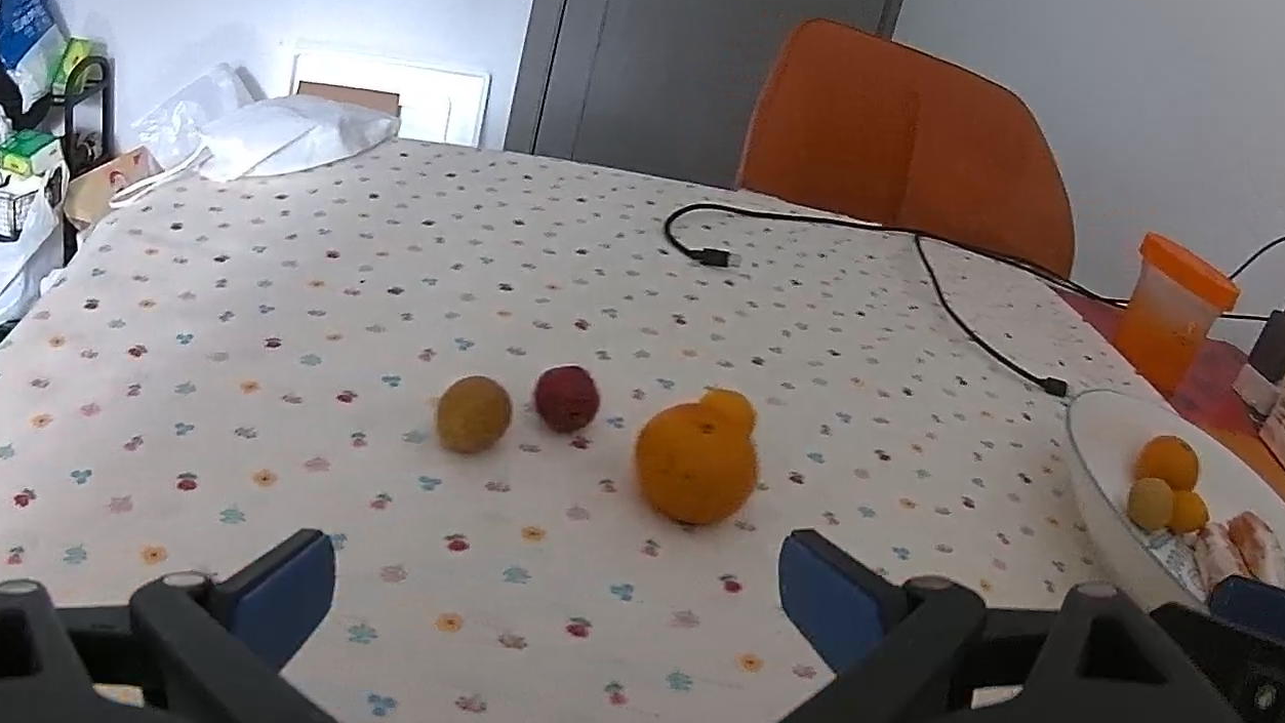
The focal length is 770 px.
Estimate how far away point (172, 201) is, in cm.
38.2
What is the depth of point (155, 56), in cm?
153.6
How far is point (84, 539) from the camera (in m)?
0.19
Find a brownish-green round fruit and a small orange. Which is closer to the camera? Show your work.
Brownish-green round fruit: pixel (476, 410), depth ≈ 25.9 cm
Small orange: pixel (1165, 457), depth ≈ 31.4 cm
Depths: 25.9 < 31.4
Closer to the camera: brownish-green round fruit
